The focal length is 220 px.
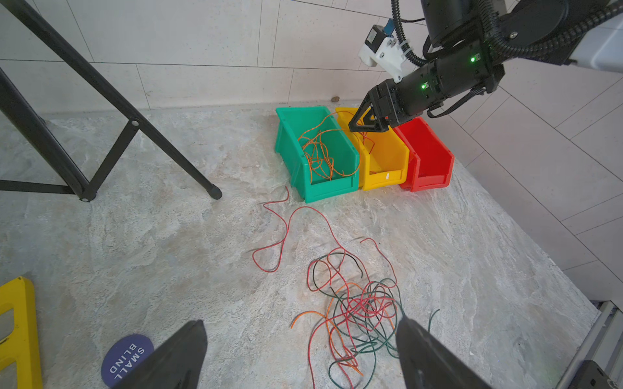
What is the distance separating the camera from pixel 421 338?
7.6 cm

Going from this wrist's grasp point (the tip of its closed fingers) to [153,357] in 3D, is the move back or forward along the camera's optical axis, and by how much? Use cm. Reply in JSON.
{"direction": "back", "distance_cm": 2.5}

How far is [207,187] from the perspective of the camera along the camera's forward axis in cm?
34.5

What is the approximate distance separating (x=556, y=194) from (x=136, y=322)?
2.834 feet

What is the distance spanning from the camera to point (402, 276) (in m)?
0.388

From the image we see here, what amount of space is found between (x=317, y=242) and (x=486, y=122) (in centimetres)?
60.4

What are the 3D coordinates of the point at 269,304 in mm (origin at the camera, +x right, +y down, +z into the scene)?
(-47, 132, 307)

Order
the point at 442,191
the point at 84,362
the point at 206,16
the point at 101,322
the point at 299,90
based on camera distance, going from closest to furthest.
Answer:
the point at 84,362, the point at 101,322, the point at 206,16, the point at 442,191, the point at 299,90

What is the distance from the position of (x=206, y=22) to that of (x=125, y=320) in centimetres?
46.4

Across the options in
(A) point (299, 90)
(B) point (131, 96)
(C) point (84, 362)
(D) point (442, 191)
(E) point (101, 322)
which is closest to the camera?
(C) point (84, 362)

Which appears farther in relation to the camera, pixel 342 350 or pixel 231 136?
pixel 231 136

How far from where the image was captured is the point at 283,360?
0.276 metres

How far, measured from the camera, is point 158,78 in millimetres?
429

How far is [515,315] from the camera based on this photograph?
409 mm

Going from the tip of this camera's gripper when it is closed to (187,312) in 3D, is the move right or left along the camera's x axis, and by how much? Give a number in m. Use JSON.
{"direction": "left", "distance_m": 0.146}

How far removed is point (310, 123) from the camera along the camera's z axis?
0.476 metres

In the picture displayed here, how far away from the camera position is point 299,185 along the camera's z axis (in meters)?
0.417

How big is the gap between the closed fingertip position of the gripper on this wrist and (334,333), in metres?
0.250

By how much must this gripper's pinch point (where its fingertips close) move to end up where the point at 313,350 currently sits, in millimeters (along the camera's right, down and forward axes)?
(14, 133, 195)

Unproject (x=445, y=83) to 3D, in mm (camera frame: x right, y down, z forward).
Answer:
(194, -154, 295)

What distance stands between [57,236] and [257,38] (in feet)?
1.512

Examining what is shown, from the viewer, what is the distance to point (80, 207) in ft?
1.011

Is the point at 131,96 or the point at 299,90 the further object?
the point at 299,90

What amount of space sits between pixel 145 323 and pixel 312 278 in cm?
22.0

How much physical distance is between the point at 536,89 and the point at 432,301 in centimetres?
54.3

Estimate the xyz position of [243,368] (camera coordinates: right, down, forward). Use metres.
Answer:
(-0.071, 0.185, 0.261)

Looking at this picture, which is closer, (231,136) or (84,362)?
(84,362)
